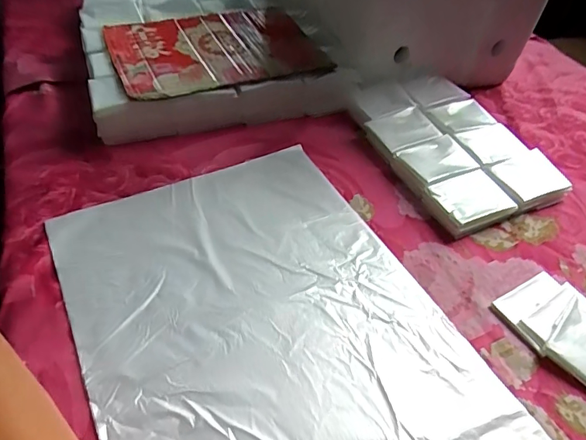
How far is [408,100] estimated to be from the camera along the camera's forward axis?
0.610 m

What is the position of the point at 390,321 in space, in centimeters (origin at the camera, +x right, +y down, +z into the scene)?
(8.9, 9.3, 41.5)

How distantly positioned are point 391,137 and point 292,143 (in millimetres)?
124

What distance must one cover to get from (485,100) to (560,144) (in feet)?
0.402

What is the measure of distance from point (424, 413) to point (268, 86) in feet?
1.313

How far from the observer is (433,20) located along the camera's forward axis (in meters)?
0.589

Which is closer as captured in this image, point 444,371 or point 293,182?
point 444,371

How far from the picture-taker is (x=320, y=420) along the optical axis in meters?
0.350

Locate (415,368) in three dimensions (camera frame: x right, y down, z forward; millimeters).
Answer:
(105, 127, 387)

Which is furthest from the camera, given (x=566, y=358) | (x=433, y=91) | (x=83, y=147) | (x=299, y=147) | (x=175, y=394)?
(x=433, y=91)

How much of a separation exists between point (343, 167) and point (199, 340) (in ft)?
0.899

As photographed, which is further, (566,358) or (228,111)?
(228,111)

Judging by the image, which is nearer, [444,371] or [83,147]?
[444,371]

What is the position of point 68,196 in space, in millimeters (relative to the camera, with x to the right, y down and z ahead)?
(-238, -25, 479)

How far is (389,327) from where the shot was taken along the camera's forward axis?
412 mm

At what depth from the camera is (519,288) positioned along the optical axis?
0.444 m

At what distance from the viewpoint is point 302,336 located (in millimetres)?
401

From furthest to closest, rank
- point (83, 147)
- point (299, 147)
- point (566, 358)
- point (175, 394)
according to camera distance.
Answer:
point (299, 147), point (83, 147), point (566, 358), point (175, 394)

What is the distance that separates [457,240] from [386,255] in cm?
8.6

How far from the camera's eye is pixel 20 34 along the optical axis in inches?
24.78

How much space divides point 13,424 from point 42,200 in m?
0.291

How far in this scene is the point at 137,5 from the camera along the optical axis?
0.634 m

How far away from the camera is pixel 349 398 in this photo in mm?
363
